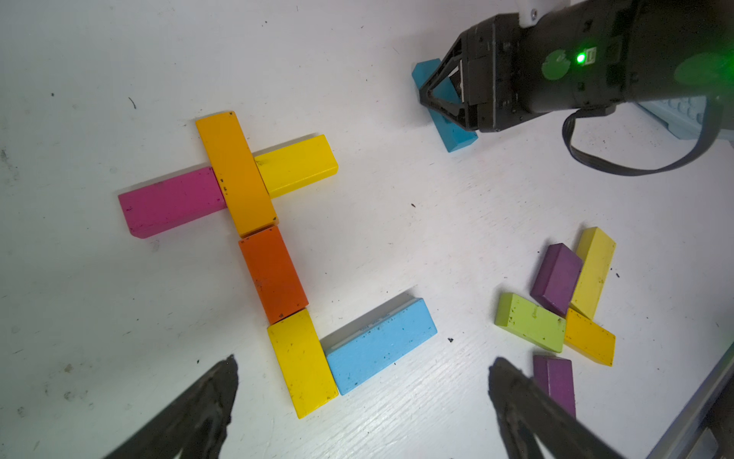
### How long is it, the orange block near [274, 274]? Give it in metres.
It measures roughly 0.060 metres.

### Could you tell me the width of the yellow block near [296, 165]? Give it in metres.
Best guess: 0.033 metres.

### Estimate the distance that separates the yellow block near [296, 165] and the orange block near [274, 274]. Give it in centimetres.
Just about 8.1 centimetres.

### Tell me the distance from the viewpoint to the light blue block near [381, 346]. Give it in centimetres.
It's about 19.3 centimetres away.

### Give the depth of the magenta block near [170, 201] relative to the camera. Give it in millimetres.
Roughly 179 millimetres from the viewpoint.

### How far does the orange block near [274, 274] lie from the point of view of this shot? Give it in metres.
It's about 0.185 metres away.

